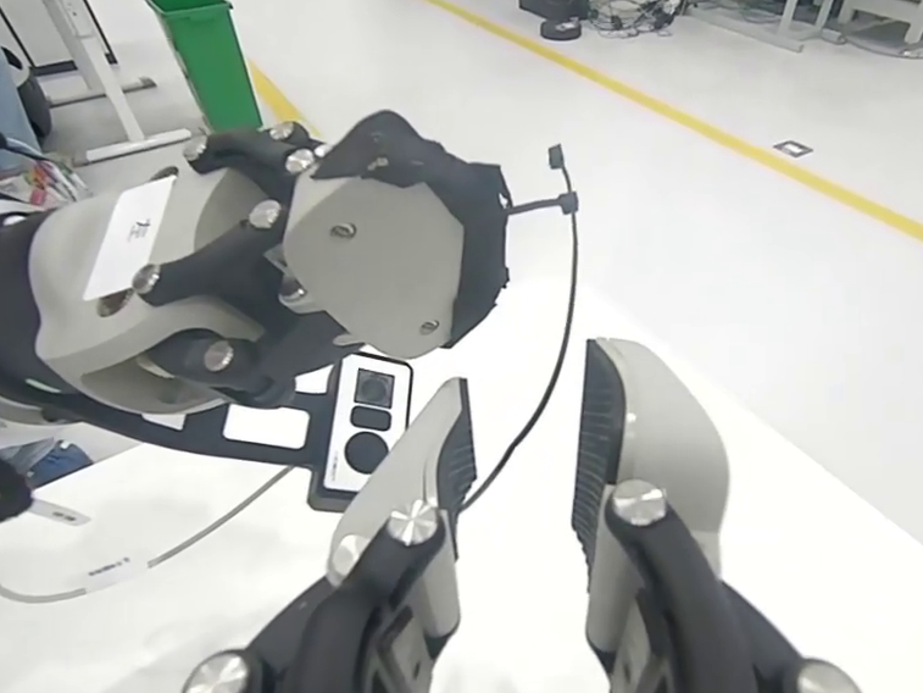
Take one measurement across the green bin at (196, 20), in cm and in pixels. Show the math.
Real size ≈ 24.3 cm
Opposite edges: (181, 70), (238, 41)
Apparent size = √((238 − 181)² + (70 − 41)²) = 64 px
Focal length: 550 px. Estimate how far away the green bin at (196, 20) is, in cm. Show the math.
Distance from the camera = focal length × real size / apparent size = 550 × 24.3 / 64 = 208.8 cm
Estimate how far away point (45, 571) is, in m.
0.371
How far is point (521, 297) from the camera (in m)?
0.588
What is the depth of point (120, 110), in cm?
206.7
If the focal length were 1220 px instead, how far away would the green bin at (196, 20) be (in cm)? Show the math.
Distance from the camera = focal length × real size / apparent size = 1220 × 24.3 / 64 = 463.2 cm
